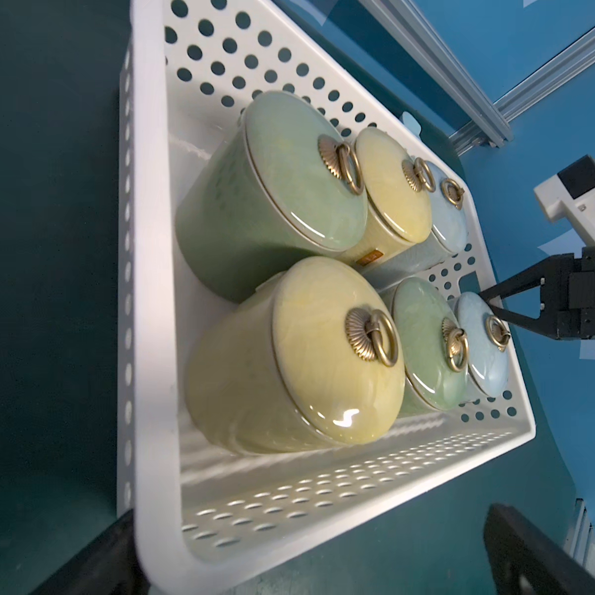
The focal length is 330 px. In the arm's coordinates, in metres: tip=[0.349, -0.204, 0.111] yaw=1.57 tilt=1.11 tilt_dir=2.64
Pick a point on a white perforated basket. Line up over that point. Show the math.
White perforated basket: at (229, 513)
Where the gripper would land: (199, 505)
Gap right in the image: about 0.008 m
Gap up in the image: about -0.003 m
Image right, in the arm's axes = (cos(yaw), sin(yaw)) = (cos(1.57), sin(1.57)) = (0.001, 1.000)
Image up, in the arm's axes = (-sin(yaw), cos(yaw)) = (-1.000, 0.001)
Move = gap right * image right + gap up * image up = 0.008 * (0.001, 1.000) + (-0.003) * (-1.000, 0.001) = (0.003, 0.008) m
Goal = tip + move = (0.349, -0.204) + (0.003, 0.008) = (0.352, -0.196) m
Distance to move = sqrt(0.003^2 + 0.008^2) = 0.009 m
Lined up already (within 0.02 m)? 0.009 < 0.02, so yes
